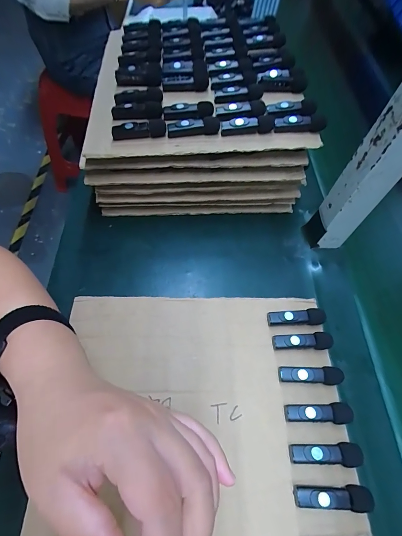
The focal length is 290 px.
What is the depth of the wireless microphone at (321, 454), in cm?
26.9
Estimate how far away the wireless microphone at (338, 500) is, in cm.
25.3
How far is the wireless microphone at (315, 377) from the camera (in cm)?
30.4
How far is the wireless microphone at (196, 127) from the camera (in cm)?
35.6
